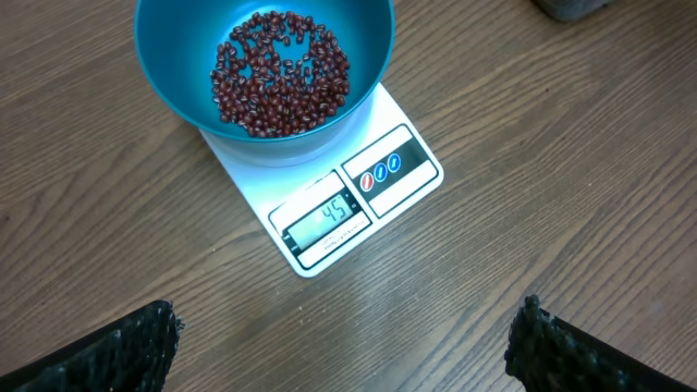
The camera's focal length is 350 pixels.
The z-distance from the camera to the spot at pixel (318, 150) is 28.8 cm.
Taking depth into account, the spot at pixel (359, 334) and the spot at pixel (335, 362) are 2.9 cm apart.
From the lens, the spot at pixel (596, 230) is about 32.2 cm away.
